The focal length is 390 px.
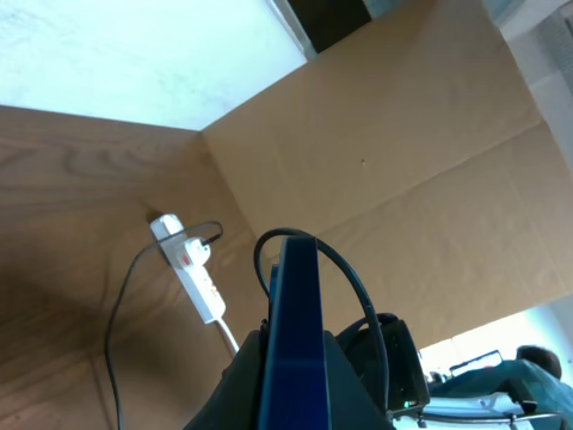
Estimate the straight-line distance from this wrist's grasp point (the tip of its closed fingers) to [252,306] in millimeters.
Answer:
821

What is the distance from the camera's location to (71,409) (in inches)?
15.90

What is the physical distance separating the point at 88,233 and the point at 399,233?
2.358 feet

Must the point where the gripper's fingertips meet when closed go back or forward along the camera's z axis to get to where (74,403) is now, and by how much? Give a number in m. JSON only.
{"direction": "forward", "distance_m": 0.315}

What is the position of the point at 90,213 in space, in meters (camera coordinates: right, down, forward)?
(-0.285, -0.003, 0.565)

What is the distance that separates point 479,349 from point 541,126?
2435 millimetres

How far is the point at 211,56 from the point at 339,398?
717 millimetres

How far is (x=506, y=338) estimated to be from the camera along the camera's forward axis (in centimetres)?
319.8

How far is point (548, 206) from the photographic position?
2.900 ft

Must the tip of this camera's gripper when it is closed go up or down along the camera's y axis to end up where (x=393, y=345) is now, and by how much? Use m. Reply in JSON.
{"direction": "down", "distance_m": 0.053}

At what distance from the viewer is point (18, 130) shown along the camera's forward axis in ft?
1.69

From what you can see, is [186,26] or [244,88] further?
[244,88]

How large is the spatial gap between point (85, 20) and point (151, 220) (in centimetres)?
34.3

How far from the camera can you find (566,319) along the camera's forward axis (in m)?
3.19

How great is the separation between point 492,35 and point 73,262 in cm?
94.4

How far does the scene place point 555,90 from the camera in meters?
2.98

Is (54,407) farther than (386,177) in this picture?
No

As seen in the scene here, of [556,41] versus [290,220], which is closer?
[290,220]

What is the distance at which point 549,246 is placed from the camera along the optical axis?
35.27 inches

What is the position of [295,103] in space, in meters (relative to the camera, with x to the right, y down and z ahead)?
(0.023, -0.290, 1.008)

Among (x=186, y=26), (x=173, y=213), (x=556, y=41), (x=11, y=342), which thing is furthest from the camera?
(x=556, y=41)

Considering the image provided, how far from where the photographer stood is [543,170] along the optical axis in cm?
87.5

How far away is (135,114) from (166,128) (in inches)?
6.29

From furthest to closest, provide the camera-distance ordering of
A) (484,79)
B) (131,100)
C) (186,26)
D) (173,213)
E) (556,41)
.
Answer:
1. (556,41)
2. (484,79)
3. (173,213)
4. (131,100)
5. (186,26)

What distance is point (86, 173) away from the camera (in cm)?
59.7

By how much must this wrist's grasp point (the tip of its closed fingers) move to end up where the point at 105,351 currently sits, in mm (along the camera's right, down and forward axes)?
(-222, 134, 381)

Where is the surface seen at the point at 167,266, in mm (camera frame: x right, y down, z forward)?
(-205, 90, 673)
